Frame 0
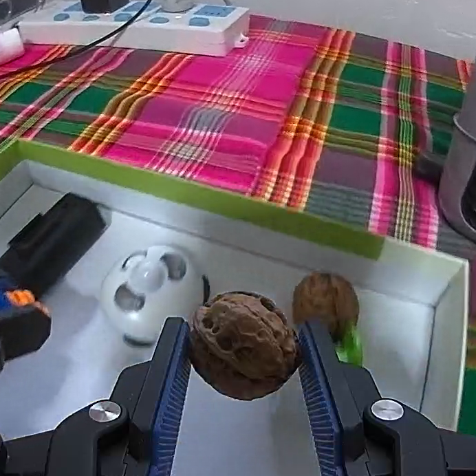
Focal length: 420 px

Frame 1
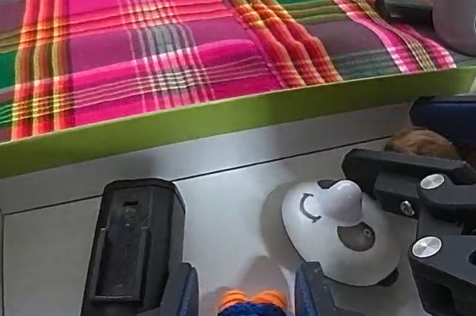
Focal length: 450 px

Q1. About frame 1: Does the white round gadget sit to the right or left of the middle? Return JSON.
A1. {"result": "right"}

